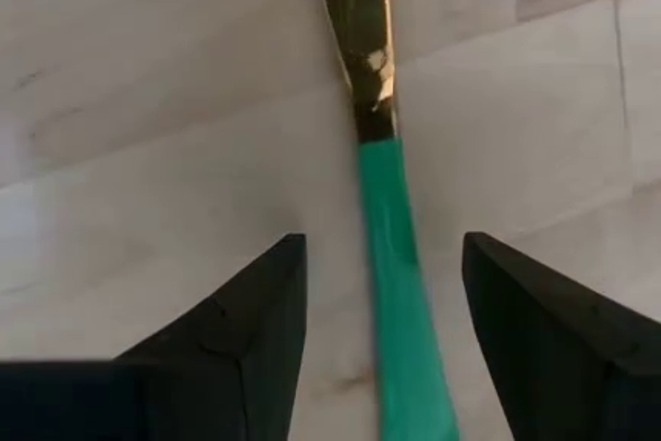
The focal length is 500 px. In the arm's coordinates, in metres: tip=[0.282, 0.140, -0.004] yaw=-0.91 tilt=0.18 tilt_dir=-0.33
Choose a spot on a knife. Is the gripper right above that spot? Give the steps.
Knife: pixel (370, 117)
Where the gripper would land: (382, 251)
Offset right in the image ≈ -0.004 m
Offset up in the image ≈ 0.029 m
Image right, in the arm's axes = (cos(yaw), sin(yaw)) = (cos(-0.91), sin(-0.91)) = (0.614, -0.790)
Image up, in the arm's axes = (-sin(yaw), cos(yaw)) = (0.790, 0.614)
Move = offset right * image right + offset up * image up = -0.004 * (0.614, -0.790) + 0.029 * (0.790, 0.614) = (0.020, 0.021) m
New position = tip + move = (0.282, 0.140) + (0.020, 0.021) = (0.302, 0.161) m
Length of the move = sqrt(0.020^2 + 0.021^2) = 0.029 m
Lined up (within 0.02 m)? 0.029 >= 0.02, so no
